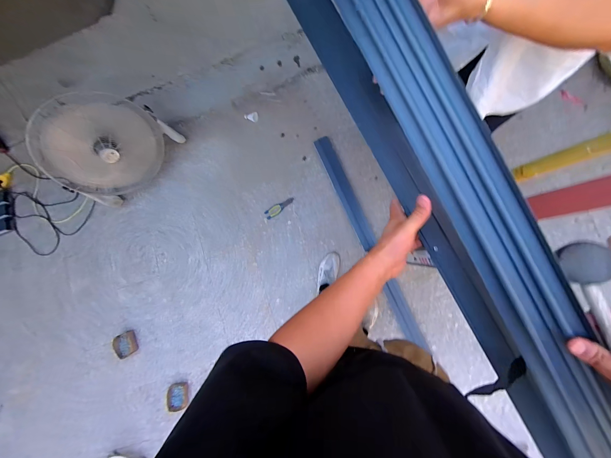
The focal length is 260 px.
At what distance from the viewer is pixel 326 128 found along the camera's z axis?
153.7 cm

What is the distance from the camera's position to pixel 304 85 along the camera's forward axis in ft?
5.169

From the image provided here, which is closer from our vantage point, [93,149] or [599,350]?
[599,350]

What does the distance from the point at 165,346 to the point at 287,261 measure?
844 mm

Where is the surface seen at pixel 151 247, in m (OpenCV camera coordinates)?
(-0.925, 0.111, 1.540)

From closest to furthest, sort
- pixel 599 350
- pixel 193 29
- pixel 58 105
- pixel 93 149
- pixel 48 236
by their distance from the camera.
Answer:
1. pixel 599 350
2. pixel 58 105
3. pixel 93 149
4. pixel 48 236
5. pixel 193 29

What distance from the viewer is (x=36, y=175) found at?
163.8cm

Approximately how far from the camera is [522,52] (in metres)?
0.519

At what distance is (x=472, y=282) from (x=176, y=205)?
158.8 centimetres

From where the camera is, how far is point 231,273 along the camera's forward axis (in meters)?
1.495

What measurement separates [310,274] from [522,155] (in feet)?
4.626

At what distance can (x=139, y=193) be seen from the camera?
1.550m

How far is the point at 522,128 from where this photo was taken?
4.726 ft

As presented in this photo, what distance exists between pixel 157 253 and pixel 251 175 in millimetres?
718

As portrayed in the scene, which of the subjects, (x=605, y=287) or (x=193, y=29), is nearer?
(x=605, y=287)

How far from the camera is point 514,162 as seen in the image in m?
1.523

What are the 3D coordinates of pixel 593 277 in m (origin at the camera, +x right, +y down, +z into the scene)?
(0.374, 0.064, 0.333)

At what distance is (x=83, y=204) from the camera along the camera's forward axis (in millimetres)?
1517

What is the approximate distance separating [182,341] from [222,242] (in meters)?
0.595

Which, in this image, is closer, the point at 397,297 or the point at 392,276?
the point at 392,276

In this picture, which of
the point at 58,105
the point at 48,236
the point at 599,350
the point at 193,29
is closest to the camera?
the point at 599,350

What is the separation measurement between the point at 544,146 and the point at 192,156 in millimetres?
2046

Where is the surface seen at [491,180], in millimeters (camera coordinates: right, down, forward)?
(263, -68, 363)
